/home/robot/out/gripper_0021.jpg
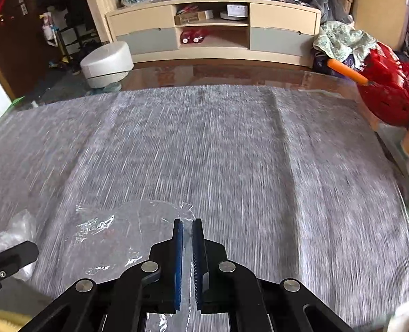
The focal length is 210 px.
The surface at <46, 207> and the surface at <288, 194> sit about 0.33 m from each other.
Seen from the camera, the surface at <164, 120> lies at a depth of 0.33 m.
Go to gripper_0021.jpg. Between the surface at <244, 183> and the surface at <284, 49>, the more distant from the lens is the surface at <284, 49>.
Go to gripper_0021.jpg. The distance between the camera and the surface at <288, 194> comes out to 0.24 m.
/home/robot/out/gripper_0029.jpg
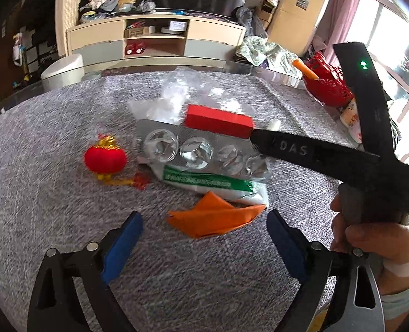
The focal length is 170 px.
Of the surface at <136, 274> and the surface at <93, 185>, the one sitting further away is the surface at <93, 185>.
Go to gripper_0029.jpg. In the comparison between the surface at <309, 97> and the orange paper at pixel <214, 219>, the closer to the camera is the orange paper at pixel <214, 219>.
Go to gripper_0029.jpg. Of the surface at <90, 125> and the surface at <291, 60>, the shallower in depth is the surface at <90, 125>.
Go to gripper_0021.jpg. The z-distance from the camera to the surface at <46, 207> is 0.24 m.
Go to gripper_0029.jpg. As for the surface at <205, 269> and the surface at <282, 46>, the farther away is the surface at <282, 46>.
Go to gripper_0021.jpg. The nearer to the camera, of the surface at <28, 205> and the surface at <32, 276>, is the surface at <32, 276>.
